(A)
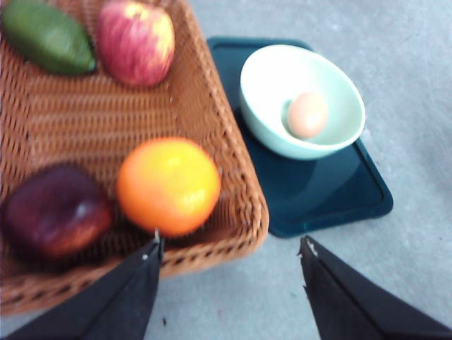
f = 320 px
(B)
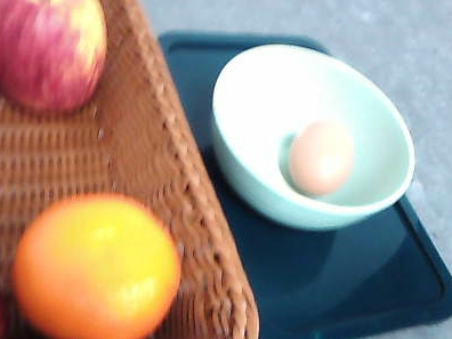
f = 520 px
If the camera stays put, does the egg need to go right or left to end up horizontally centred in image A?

Left.

